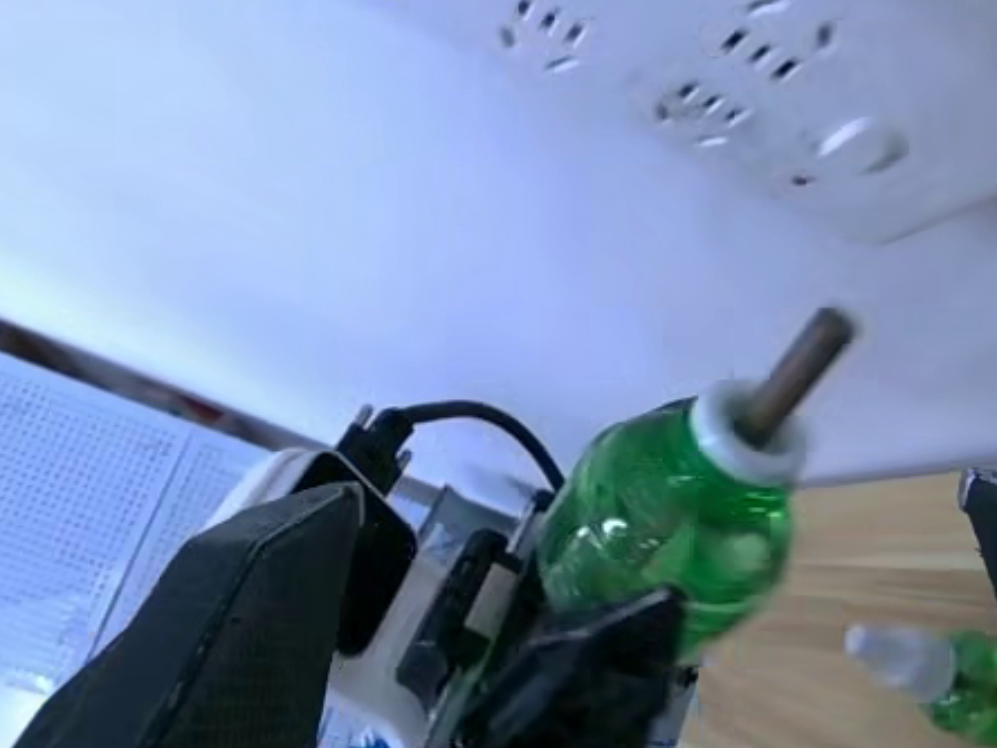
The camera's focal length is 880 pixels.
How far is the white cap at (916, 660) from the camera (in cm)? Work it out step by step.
True span ≈ 4.2 cm
Edges: (851, 626), (953, 680)
Span in pixels = √((953 − 851)² + (680 − 626)²) = 115 px
Depth = focal length × true span ÷ span in pixels = 880 × 4.2 ÷ 115 = 32.1 cm
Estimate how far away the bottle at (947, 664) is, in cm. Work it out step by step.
True span ≈ 3.5 cm
Edges: (927, 712), (961, 632)
Span in pixels = √((961 − 927)² + (712 − 632)²) = 87 px
Depth = focal length × true span ÷ span in pixels = 880 × 3.5 ÷ 87 = 35.4 cm
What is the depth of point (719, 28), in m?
0.182
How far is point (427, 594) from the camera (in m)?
0.239
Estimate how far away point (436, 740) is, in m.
0.231
